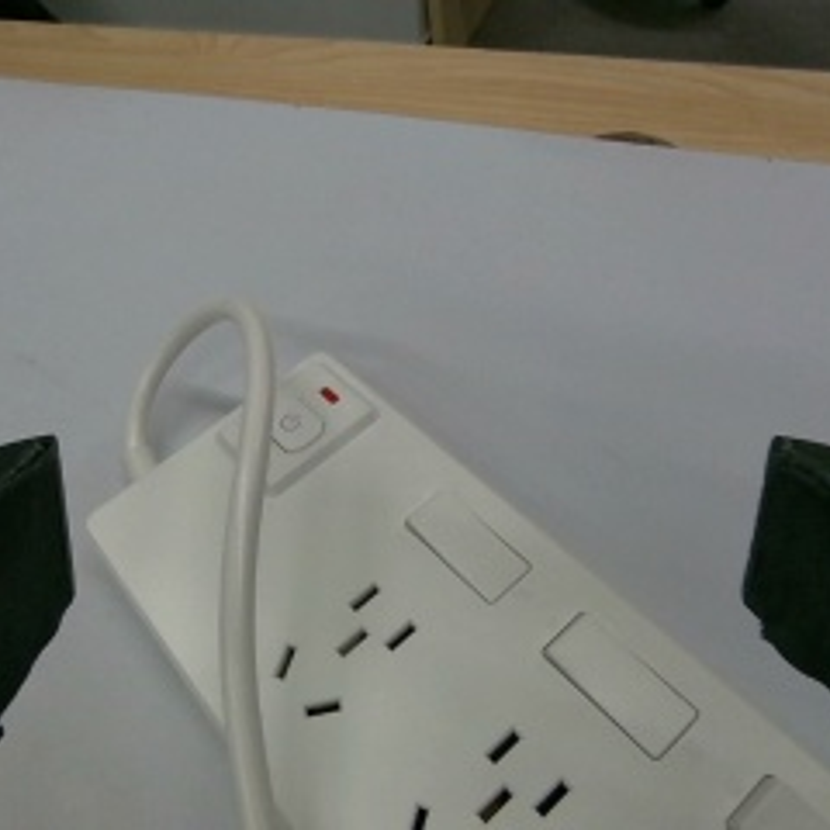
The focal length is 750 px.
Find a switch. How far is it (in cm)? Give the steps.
Pixel: (600, 665)
Endpoints: (600, 705), (641, 662)
Size in pixels = √((641 − 600)² + (705 − 662)²) = 59 px
Real size ≈ 1.2 cm
Distance = focal length × real size / size in pixels = 750 × 1.2 / 59 = 15.3 cm
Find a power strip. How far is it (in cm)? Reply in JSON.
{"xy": [482, 700], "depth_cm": 15.7}
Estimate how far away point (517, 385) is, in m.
0.235
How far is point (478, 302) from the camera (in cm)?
25.9
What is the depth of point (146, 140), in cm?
35.8
